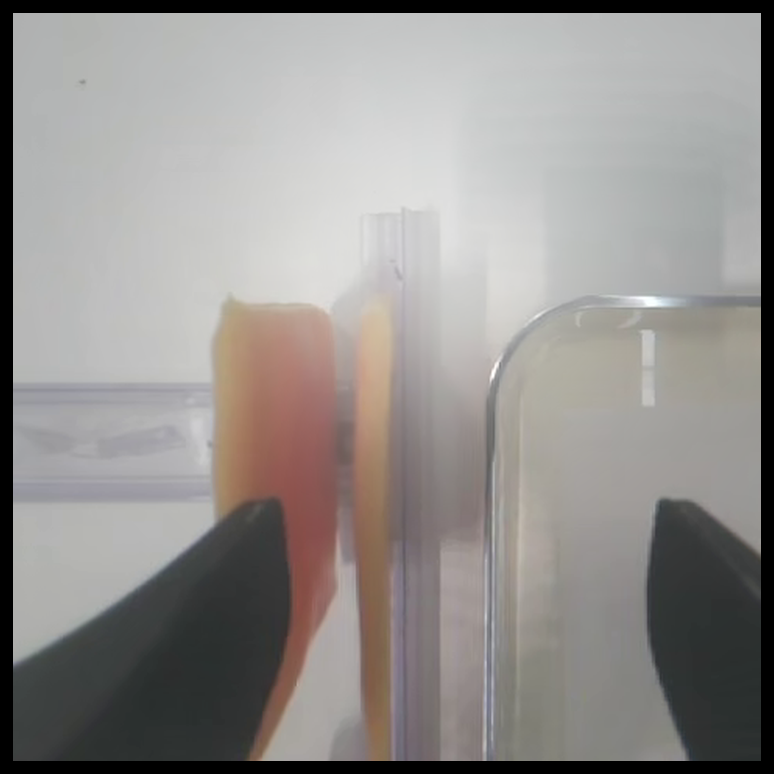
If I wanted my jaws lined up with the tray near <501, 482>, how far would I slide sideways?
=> About 11 mm right.
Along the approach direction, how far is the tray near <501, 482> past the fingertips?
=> Looks like 95 mm.
